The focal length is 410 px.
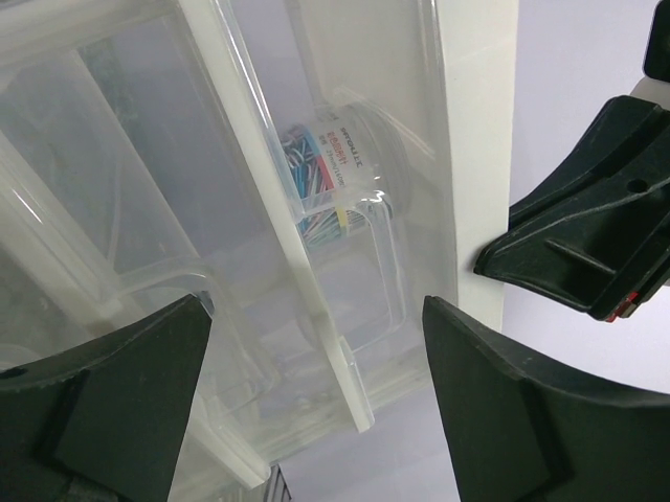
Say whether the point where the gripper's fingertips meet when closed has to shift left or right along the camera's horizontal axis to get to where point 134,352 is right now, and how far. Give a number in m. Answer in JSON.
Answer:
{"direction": "left", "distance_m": 0.040}

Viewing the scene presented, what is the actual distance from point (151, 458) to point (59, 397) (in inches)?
1.73

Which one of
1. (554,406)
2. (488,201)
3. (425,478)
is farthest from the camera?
(425,478)

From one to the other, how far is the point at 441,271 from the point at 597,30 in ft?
1.352

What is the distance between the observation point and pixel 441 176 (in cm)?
15.3

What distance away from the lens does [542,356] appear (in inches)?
3.56

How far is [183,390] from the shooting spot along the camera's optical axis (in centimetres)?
12.3

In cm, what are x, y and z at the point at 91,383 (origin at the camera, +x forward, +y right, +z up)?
(7.7, -4.6, -2.5)

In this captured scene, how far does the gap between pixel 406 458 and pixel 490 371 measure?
1.893 ft

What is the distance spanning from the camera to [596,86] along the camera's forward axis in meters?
0.442

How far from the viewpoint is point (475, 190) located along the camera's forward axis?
0.512ft

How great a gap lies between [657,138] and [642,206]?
3.1 centimetres

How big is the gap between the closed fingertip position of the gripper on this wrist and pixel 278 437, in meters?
0.097

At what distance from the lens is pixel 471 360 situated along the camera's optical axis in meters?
0.099

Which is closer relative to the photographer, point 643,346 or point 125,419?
point 125,419

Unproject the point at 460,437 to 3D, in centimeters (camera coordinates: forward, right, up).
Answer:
(10.9, 3.4, -4.9)

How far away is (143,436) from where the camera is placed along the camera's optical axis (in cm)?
9.8

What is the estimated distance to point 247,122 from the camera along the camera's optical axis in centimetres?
10.7

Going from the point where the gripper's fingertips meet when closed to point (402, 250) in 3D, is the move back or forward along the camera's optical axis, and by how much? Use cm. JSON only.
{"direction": "forward", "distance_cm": 4.3}

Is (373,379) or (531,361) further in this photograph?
(373,379)

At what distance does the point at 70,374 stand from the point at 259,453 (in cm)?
15.3

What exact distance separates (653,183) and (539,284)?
6.4 cm

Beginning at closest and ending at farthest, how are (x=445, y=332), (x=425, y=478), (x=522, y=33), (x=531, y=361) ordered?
(x=531, y=361) → (x=445, y=332) → (x=522, y=33) → (x=425, y=478)

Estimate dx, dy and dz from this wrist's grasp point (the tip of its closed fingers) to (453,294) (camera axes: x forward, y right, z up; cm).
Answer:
(3.8, 6.1, -0.1)

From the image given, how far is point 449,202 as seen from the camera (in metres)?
0.156

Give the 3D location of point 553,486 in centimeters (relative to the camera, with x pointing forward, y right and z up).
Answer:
(6.7, 3.6, -3.9)

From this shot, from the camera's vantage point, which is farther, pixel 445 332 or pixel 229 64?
pixel 445 332
